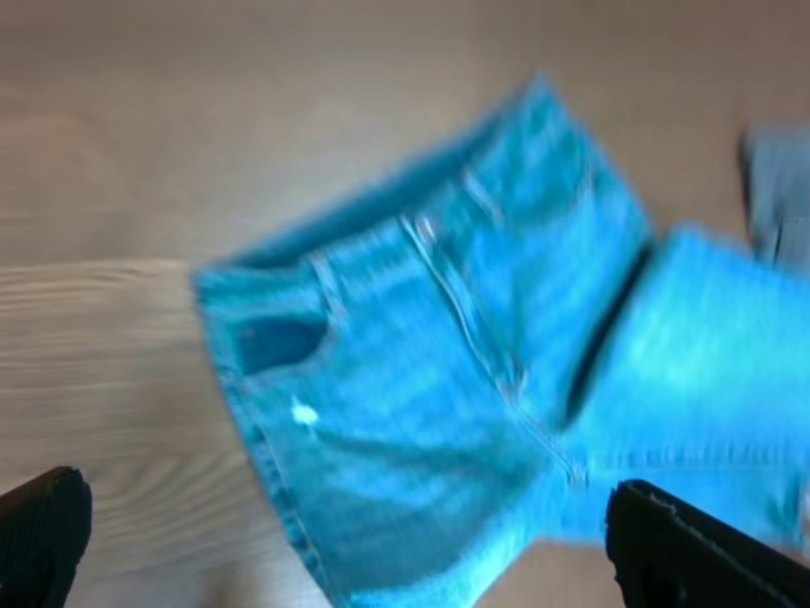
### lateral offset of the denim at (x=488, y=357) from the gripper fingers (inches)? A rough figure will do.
right: 5

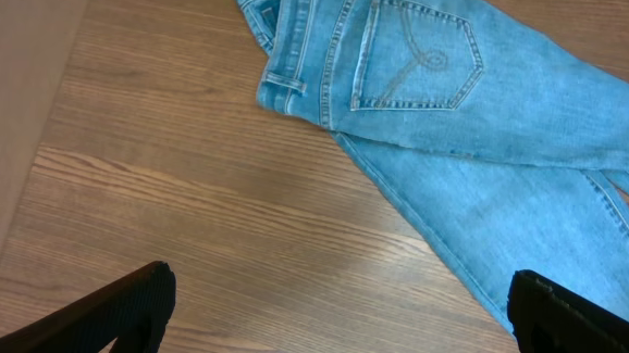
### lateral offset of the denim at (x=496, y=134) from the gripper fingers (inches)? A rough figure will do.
right: 7

